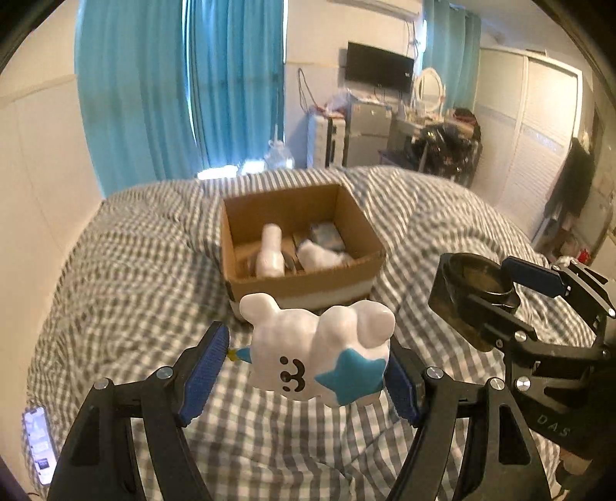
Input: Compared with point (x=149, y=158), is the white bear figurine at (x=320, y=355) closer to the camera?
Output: yes
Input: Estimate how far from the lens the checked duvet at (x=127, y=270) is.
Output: The checked duvet at (x=127, y=270) sits about 31.8 centimeters away.
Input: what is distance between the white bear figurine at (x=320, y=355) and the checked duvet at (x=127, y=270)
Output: It comes to 37.3 centimeters.
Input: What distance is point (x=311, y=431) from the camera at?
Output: Somewhere near 21.8 centimeters.
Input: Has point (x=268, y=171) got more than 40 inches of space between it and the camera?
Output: no
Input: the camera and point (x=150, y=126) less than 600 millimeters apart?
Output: no
